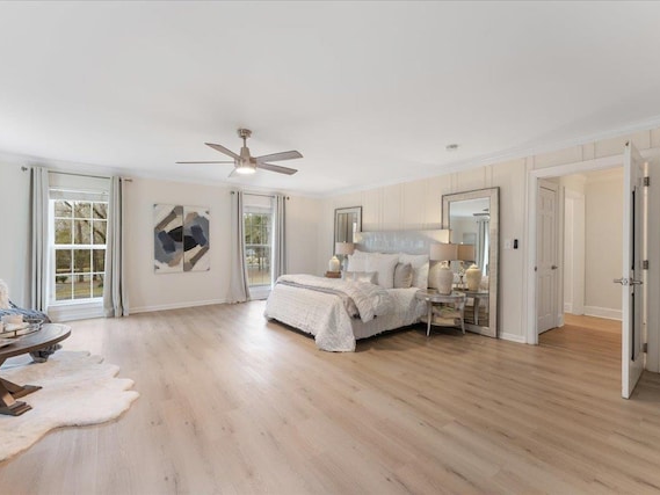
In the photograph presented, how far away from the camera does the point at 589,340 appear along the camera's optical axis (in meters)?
4.21

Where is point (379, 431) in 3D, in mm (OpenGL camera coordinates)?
(327, -1212, -2113)

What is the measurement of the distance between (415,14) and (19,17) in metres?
2.21

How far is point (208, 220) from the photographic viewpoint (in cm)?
624

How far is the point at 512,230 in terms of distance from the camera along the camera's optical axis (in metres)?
4.20

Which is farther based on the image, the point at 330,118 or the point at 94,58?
the point at 330,118

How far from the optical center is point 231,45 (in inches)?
78.9

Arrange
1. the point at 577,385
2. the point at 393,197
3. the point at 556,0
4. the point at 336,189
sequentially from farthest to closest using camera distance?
the point at 336,189, the point at 393,197, the point at 577,385, the point at 556,0

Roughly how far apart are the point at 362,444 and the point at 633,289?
2782 mm

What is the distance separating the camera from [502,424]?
2.21m

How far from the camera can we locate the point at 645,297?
321 centimetres

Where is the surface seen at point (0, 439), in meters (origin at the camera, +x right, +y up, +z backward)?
(-2.01, -1.17, -1.91)

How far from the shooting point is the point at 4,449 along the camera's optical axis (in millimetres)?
1829

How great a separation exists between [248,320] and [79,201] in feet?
11.1

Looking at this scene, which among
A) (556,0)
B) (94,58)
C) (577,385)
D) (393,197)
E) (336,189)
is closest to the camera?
(556,0)

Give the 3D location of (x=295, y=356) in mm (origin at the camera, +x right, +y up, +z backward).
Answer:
(-382, -1191, -3493)

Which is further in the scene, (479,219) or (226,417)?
(479,219)

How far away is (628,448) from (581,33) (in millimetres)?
2494

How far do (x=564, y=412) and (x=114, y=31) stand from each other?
3.94 metres

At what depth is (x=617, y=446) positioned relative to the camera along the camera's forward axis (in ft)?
6.52

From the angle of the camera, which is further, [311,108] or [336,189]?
[336,189]

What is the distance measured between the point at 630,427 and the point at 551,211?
306 centimetres

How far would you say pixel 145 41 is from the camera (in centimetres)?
196
